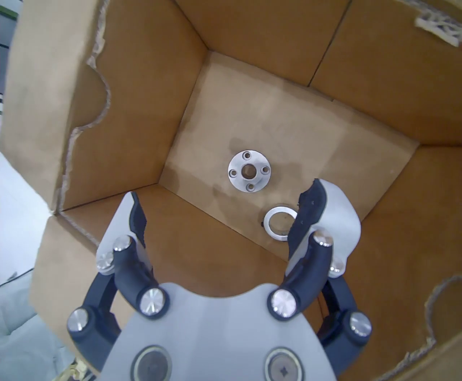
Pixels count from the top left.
How wide do my fingers need to spread to hold the round metal flange at (249, 170) (mm)? Leave out the unit.
Answer: 57
What distance is the box at (145, 97) from the camera at (mm)? Leave out the unit.
Answer: 181
In this picture, how far from the camera is the round metal flange at (249, 170) (mm)? Leave out the unit.
Answer: 232
